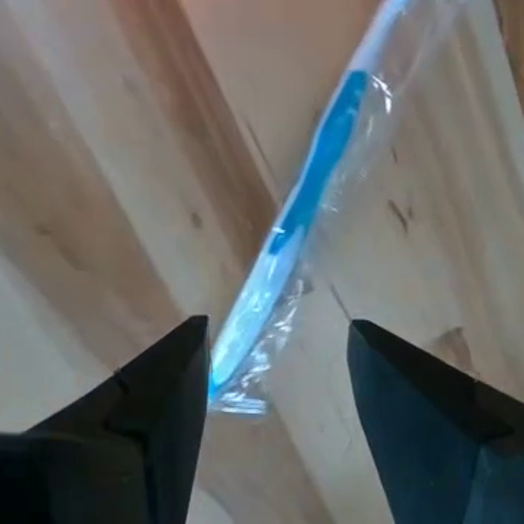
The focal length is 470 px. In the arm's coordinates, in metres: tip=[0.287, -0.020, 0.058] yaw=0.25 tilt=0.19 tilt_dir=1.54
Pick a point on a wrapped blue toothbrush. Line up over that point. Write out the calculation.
Wrapped blue toothbrush: pixel (302, 219)
Going straight down, the gripper lands at: (261, 297)
Offset right in the image ≈ 0.013 m
Offset up in the image ≈ 0.027 m
Image right, in the arm's axes = (cos(yaw), sin(yaw)) = (cos(0.25), sin(0.25)) = (0.969, 0.247)
Image up, in the arm's axes = (-sin(yaw), cos(yaw)) = (-0.247, 0.969)
Move = offset right · image right + offset up · image up = 0.013 · (0.969, 0.247) + 0.027 · (-0.247, 0.969) = (0.006, 0.029) m
New position = tip + move = (0.287, -0.020) + (0.006, 0.029) = (0.293, 0.009) m
Length of the move = √(0.006² + 0.029²) = 0.030 m
Lined up already (within 0.02 m)? 0.030 ≥ 0.02, so no
